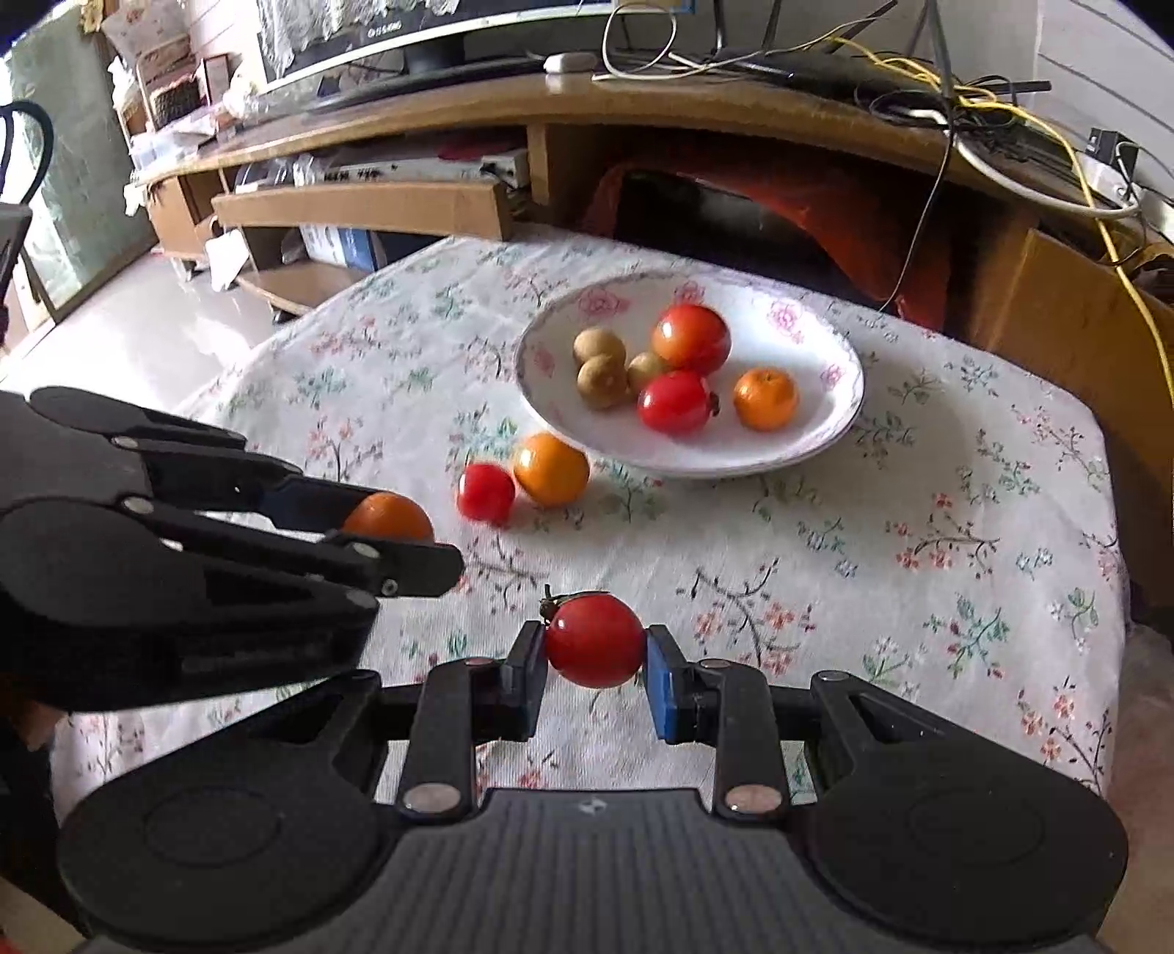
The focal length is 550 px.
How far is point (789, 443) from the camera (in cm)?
24.7
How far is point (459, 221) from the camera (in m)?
0.448
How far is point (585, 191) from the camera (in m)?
0.464
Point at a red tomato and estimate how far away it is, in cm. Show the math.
Location: (674, 402)
Edge pixels: (647, 426), (704, 382)
Apparent span = √((704 − 647)² + (426 − 382)²) = 72 px
Real span ≈ 3.4 cm
Depth = focal length × real span / apparent span = 550 × 3.4 / 72 = 26.0 cm
